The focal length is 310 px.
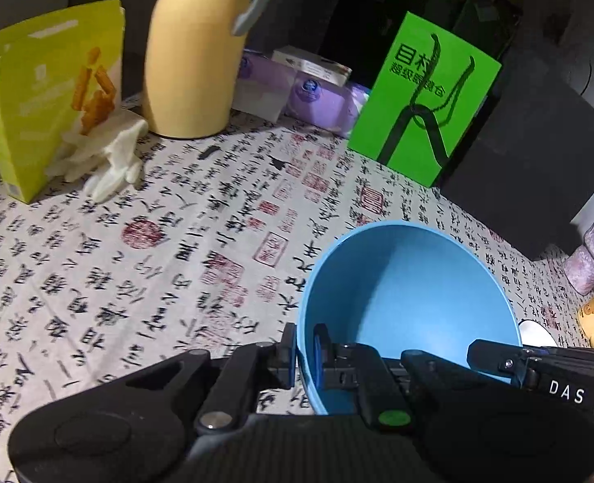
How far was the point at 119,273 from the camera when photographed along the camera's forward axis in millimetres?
241

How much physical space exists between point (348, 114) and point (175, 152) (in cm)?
31.4

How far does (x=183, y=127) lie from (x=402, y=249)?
0.346m

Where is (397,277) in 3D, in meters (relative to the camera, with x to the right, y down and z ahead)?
(0.072, 0.025, 0.210)

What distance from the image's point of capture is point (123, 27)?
11.53 inches

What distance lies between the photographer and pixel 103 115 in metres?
0.342

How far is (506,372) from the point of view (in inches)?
4.95

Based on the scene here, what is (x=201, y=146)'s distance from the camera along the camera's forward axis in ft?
1.341

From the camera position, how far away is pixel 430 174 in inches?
20.21

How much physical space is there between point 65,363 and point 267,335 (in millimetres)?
173

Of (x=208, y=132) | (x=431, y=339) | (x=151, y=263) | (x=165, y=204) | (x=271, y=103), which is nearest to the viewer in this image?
(x=431, y=339)

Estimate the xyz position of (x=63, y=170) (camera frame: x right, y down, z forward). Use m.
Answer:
(-0.278, -0.088, 0.279)

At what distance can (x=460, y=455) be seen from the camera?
4.2 centimetres

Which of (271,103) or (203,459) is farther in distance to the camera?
(271,103)

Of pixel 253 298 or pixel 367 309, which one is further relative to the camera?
pixel 253 298

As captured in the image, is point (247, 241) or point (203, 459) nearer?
point (203, 459)

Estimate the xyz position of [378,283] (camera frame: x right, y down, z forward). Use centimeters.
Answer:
(5.8, 2.9, 21.0)

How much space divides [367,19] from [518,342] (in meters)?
4.596

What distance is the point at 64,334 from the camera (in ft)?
0.608

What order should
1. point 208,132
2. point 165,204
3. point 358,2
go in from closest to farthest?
1. point 165,204
2. point 208,132
3. point 358,2

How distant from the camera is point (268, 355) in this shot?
0.105 metres

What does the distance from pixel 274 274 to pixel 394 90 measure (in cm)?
37.2

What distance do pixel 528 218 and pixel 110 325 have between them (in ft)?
2.152
